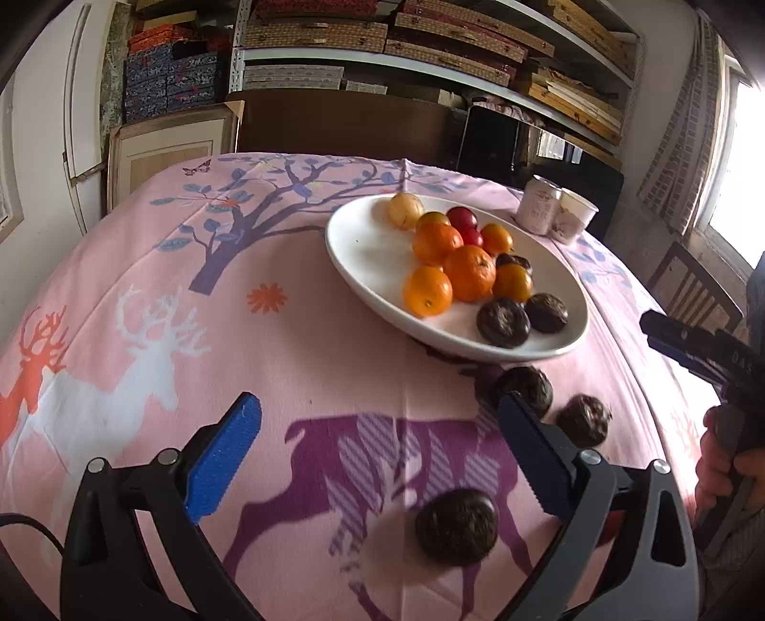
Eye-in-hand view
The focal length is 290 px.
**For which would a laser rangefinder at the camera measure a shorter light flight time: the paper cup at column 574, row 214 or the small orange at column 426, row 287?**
the small orange

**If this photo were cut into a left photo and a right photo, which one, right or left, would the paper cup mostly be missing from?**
left

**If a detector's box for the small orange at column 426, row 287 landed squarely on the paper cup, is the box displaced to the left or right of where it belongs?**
right

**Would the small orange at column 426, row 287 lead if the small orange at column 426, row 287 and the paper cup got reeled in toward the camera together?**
yes

